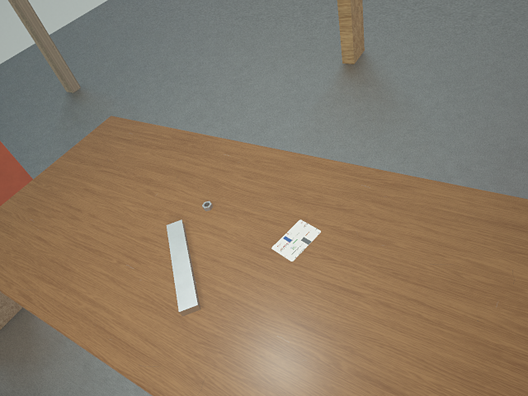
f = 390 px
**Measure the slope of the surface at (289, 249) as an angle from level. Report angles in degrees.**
0

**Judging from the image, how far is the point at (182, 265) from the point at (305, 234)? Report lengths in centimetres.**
24.0

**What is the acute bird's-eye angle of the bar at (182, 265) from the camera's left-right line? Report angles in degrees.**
74

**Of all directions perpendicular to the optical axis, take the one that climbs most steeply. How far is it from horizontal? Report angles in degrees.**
46

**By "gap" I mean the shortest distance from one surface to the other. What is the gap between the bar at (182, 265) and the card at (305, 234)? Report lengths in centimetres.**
15.5

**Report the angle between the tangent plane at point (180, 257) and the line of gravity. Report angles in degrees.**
90

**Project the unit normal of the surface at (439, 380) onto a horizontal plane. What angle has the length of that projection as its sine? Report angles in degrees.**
0

